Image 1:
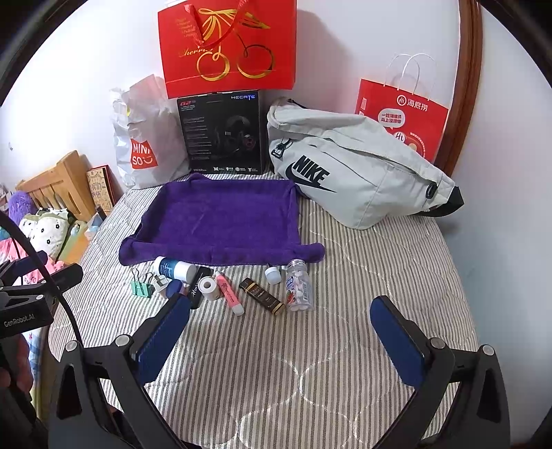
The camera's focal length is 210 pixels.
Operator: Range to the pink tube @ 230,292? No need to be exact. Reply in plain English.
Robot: 32 centimetres from the camera.
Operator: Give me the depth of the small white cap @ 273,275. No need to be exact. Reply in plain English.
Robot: The camera is 34 centimetres from the small white cap @ 273,275.
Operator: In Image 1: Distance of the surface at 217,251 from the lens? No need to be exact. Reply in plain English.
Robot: It's about 34 centimetres away.
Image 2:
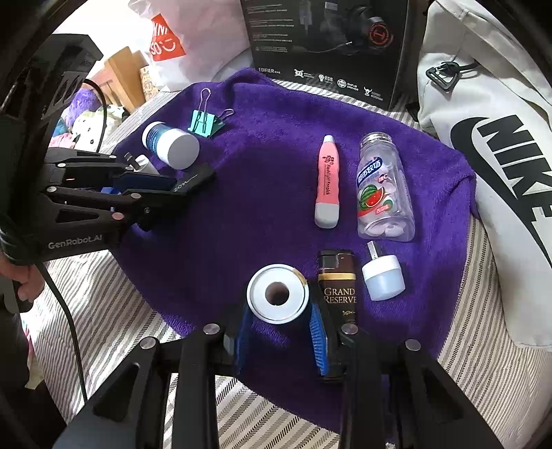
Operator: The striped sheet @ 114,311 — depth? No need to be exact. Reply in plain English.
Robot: Around 14 centimetres.
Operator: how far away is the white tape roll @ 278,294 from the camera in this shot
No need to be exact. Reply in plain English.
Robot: I'd estimate 11 centimetres.
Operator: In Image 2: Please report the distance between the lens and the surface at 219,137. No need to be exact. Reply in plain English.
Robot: 20 centimetres, roughly.
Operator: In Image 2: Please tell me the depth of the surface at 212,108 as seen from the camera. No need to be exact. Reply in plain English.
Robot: Roughly 22 centimetres from the viewpoint.
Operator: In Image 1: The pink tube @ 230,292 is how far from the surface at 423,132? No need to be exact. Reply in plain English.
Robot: Roughly 58 centimetres in a straight line.
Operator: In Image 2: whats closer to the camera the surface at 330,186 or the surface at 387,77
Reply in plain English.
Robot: Looks like the surface at 330,186.
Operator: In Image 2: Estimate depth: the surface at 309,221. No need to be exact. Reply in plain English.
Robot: The camera is 15 centimetres from the surface at 309,221.
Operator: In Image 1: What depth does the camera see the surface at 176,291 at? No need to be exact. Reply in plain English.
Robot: 29 centimetres, roughly.
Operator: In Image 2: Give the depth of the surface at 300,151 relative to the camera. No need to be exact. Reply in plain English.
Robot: Somewhere near 18 centimetres.
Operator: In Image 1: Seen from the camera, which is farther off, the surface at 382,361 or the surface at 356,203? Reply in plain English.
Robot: It would be the surface at 356,203.
